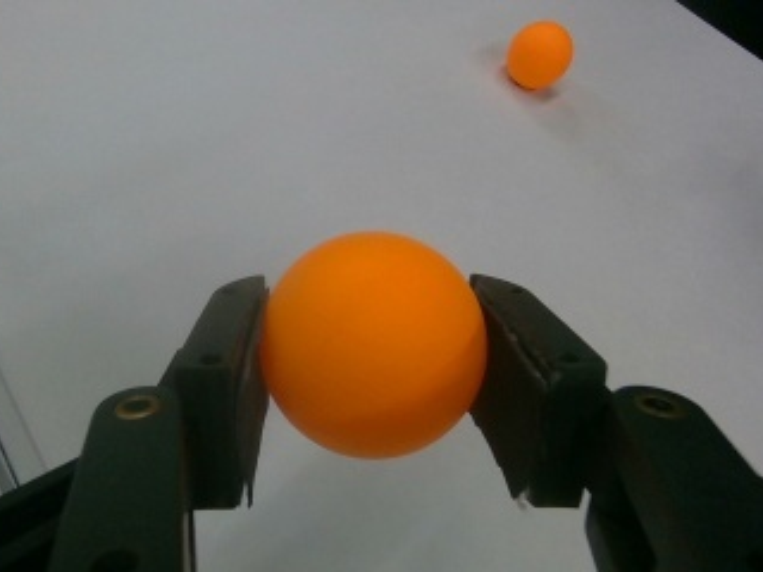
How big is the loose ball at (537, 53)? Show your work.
Actual span ≈ 3.6 cm
Edges: (518, 34), (559, 75)
Span in pixels = √((559 - 518)² + (75 - 34)²) = 58 px
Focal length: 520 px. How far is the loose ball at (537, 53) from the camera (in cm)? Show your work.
Depth = focal length × actual span / span in pixels = 520 × 3.6 / 58 = 32.3 cm
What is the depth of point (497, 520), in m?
0.195
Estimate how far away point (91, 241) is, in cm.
21.7
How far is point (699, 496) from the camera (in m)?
0.051
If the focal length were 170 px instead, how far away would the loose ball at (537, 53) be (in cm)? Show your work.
Depth = focal length × actual span / span in pixels = 170 × 3.6 / 58 = 10.6 cm
